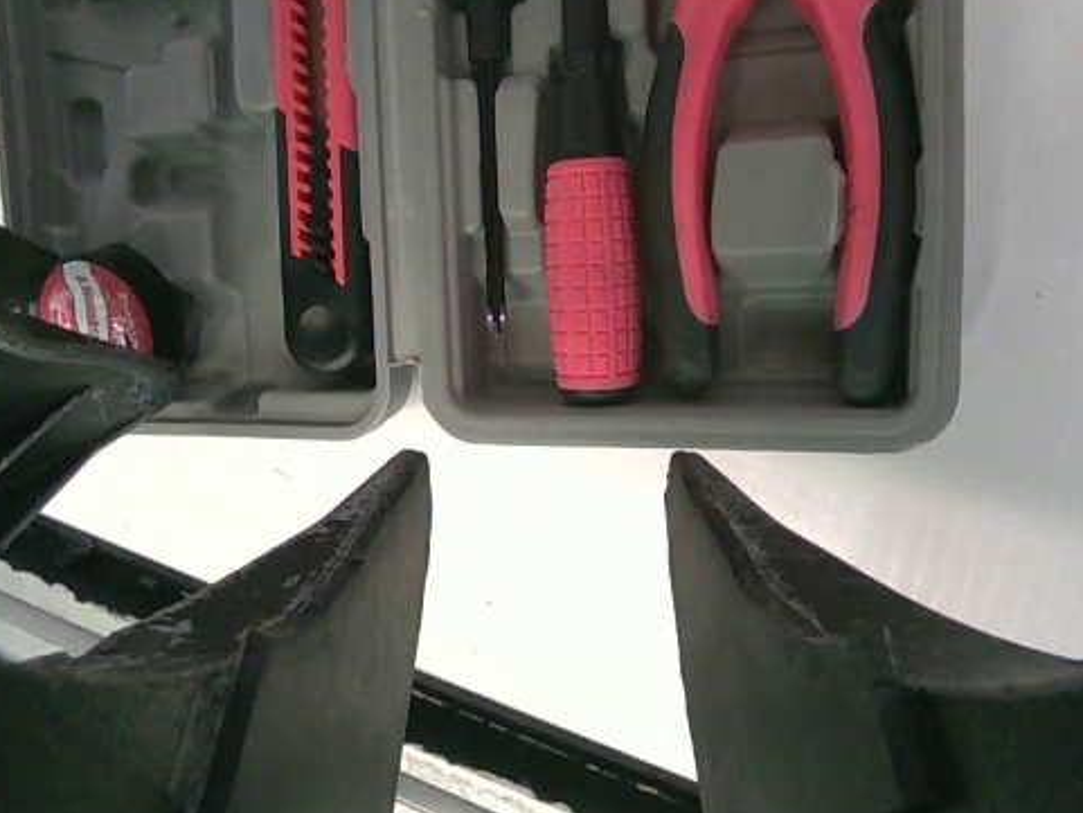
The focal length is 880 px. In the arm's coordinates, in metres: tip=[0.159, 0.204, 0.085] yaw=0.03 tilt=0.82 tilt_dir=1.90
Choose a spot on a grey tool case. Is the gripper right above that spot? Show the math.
Grey tool case: at (111, 64)
Spot straight below the gripper: (621, 412)
Offset right in the image: about -0.154 m
Offset up in the image: about 0.091 m
Image right, in the arm's axes = (cos(yaw), sin(yaw)) = (cos(0.03), sin(0.03)) = (1.000, 0.030)
Image up, in the arm's axes = (-sin(yaw), cos(yaw)) = (-0.030, 1.000)
Move = offset right * image right + offset up * image up = -0.154 * (1.000, 0.030) + 0.091 * (-0.030, 1.000) = (-0.157, 0.086) m
Target = tip + move = (0.159, 0.204) + (-0.157, 0.086) = (0.002, 0.290) m
Distance to move = sqrt((-0.157)^2 + 0.086^2) = 0.179 m
Lined up (within 0.02 m)? 0.179 >= 0.02, so no
